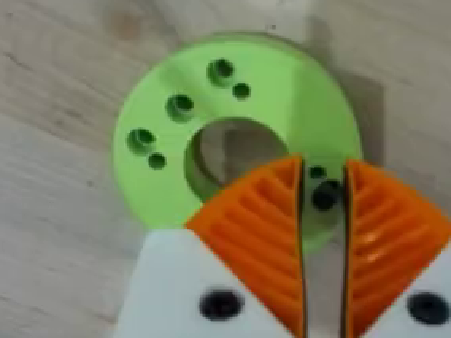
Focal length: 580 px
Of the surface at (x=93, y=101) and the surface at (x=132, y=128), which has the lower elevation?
the surface at (x=93, y=101)

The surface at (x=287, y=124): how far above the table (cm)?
3.3 centimeters

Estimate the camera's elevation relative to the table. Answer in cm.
21.0 centimeters

